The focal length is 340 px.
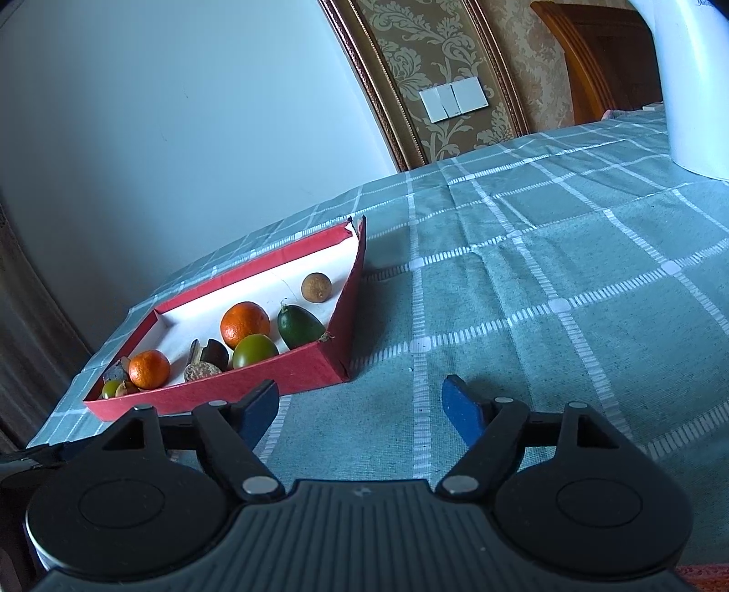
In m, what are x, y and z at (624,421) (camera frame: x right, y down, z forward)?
(0.112, 0.050, 0.106)

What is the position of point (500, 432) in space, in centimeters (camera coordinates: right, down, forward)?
(3.4, 3.1, 7.4)

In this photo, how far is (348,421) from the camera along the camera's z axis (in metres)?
0.18

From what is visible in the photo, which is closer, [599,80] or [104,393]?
[104,393]

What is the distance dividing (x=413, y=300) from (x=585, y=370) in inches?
5.31

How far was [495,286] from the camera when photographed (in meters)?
0.22

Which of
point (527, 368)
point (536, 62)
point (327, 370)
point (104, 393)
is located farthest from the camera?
point (536, 62)

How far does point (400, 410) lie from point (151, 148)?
98.1cm

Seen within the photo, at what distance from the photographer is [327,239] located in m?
0.36

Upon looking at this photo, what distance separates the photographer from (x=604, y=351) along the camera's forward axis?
0.454 ft

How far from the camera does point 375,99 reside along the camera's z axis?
71.1 cm

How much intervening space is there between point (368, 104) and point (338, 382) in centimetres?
73.6

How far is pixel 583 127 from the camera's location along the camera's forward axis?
0.48 m

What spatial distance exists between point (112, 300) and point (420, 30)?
122.5 cm

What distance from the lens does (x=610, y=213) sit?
22.8cm

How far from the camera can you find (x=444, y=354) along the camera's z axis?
0.624ft

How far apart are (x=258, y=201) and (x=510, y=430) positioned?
3.004ft

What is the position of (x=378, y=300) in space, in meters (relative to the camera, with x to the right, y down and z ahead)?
(0.014, -0.004, 0.268)

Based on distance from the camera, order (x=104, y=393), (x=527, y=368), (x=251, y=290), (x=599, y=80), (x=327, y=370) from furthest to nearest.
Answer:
(x=599, y=80)
(x=251, y=290)
(x=104, y=393)
(x=327, y=370)
(x=527, y=368)

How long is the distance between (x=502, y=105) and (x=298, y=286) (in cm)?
79.9

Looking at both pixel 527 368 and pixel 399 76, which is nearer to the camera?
pixel 527 368

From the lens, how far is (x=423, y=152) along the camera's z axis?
2.611 feet

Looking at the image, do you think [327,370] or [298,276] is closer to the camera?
[327,370]
